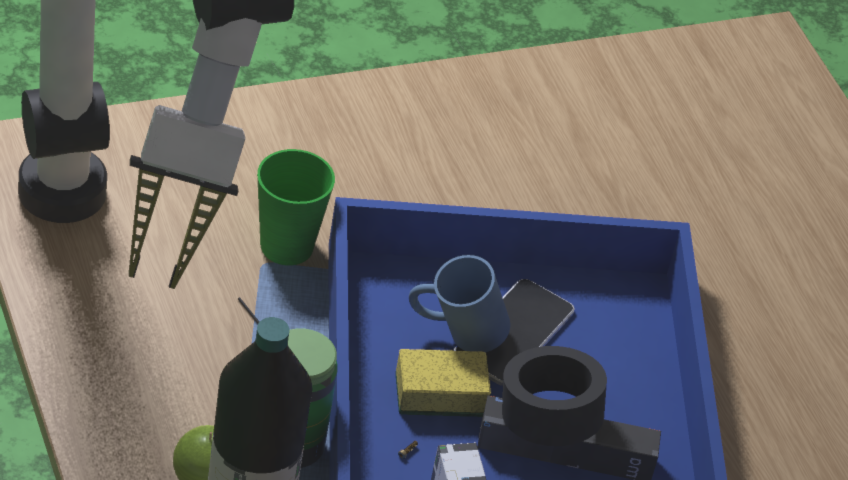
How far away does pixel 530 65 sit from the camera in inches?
121.88

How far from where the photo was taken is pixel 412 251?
2.829 metres

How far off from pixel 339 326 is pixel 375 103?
1.460 feet

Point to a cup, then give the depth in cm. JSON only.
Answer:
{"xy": [292, 203], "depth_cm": 271.5}

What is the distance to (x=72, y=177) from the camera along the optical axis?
109.40 inches

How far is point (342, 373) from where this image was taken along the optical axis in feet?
8.531

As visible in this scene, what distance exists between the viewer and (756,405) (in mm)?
2748

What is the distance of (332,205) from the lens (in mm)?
2878

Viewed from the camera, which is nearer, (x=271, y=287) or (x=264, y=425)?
(x=264, y=425)

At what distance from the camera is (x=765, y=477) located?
2.677m

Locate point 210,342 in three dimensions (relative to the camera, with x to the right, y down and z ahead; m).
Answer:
(-0.230, 0.110, 2.707)

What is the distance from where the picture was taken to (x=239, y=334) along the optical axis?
2720 mm

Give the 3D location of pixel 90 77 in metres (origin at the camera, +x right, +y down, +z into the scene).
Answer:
(-0.358, -0.175, 2.700)

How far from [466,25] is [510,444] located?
1668mm

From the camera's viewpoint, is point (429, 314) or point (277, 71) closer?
point (429, 314)

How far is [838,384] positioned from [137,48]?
1.636 m

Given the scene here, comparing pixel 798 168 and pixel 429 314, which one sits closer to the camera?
pixel 429 314

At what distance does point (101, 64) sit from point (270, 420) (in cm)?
177.8
